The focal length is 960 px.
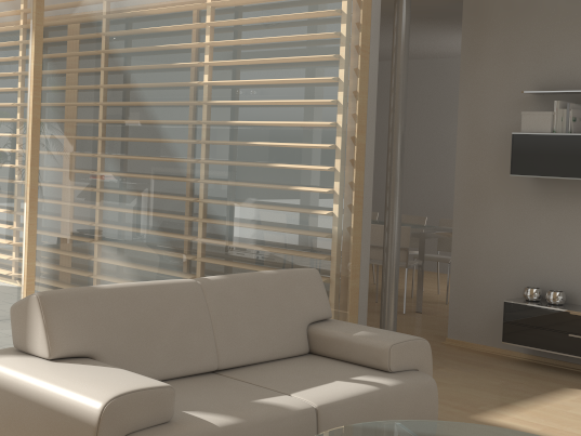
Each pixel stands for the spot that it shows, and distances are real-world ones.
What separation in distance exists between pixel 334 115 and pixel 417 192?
6.20 m

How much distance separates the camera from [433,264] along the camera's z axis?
12333 mm

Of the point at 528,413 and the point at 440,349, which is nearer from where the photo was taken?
the point at 528,413

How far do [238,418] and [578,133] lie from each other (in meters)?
3.78

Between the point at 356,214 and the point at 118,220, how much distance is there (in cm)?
204

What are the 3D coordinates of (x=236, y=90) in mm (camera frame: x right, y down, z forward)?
(-326, -767, 5729)

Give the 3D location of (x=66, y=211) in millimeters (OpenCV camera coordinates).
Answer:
(-1159, -33, 4908)

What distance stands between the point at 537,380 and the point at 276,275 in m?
2.51

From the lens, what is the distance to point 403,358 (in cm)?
472

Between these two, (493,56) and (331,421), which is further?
(493,56)

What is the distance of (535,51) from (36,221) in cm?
406

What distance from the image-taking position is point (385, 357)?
183 inches

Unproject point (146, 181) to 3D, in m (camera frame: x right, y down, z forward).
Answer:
(-0.80, -0.20, 5.28)

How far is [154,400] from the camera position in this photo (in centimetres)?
358

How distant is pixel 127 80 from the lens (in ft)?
16.8

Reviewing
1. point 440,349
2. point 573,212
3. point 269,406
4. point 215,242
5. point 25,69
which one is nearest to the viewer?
point 269,406

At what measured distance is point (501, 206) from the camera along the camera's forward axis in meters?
7.34

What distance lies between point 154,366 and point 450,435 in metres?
1.28

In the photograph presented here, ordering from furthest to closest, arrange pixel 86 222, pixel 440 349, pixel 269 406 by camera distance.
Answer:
pixel 440 349 > pixel 86 222 > pixel 269 406

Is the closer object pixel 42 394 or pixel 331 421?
pixel 42 394

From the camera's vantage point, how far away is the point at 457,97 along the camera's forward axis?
12.0 metres

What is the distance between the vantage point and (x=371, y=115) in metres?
6.70

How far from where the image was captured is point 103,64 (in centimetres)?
500
